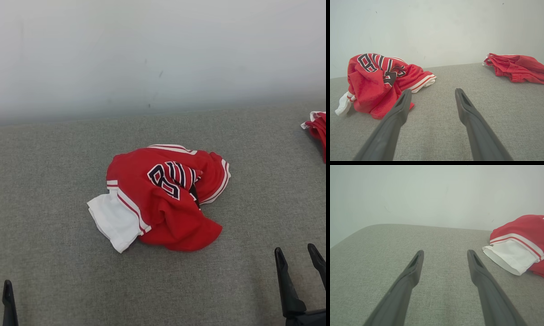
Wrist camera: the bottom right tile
The scene depth at the garment at 535,247 is 203 millimeters.
Straight-line distance, the garment at 535,247 to point 450,221: 445 millimeters.
Between point 406,192 and point 446,314, the distance is 569 millimeters.
The extra depth of point 406,192 over point 373,252 is 272 millimeters.
Looking through the camera, point 446,314 is about 160 millimeters away.
In this image, the depth of point 450,221 is roughly 605 millimeters.
